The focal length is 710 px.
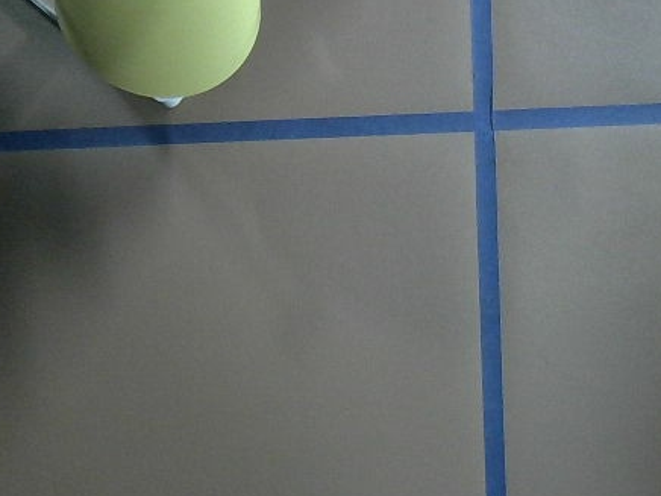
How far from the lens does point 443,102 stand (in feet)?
1.138

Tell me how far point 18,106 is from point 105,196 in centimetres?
6.2

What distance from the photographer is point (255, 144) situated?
1.160 ft

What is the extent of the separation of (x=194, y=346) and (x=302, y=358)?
54 millimetres

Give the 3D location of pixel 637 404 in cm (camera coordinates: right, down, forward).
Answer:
(15.0, 7.6, 33.4)

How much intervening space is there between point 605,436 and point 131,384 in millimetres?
236

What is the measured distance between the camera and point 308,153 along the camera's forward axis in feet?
1.152

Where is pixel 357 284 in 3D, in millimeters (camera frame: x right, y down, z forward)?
(13, 18, 347)

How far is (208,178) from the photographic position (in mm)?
355

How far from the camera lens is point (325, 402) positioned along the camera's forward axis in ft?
1.135

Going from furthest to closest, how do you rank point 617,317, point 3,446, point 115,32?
point 3,446
point 617,317
point 115,32

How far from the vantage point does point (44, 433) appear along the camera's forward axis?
14.03 inches

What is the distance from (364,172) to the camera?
0.349m

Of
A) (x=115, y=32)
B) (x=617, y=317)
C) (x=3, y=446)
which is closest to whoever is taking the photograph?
(x=115, y=32)

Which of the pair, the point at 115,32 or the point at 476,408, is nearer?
the point at 115,32

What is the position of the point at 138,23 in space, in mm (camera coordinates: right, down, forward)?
(-58, -68, 224)

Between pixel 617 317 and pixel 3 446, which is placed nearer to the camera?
pixel 617 317

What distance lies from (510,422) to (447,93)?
0.164m

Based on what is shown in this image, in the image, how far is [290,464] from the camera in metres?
0.346

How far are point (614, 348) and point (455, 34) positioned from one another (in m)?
0.171

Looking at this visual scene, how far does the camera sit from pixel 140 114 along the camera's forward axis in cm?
35.8

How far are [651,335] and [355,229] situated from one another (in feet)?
0.502
